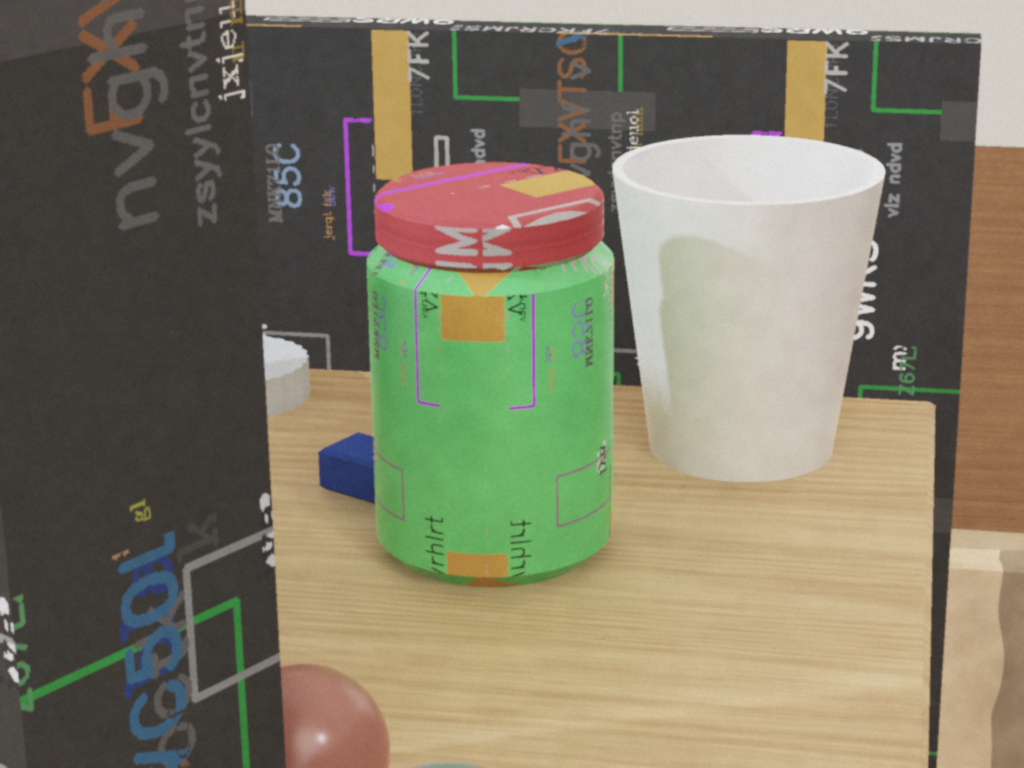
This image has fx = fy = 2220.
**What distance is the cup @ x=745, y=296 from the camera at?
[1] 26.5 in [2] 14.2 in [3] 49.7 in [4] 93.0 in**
[1]

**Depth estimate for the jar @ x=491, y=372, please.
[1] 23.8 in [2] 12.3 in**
[1]

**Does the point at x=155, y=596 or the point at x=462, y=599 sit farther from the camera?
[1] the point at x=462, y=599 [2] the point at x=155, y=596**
[1]

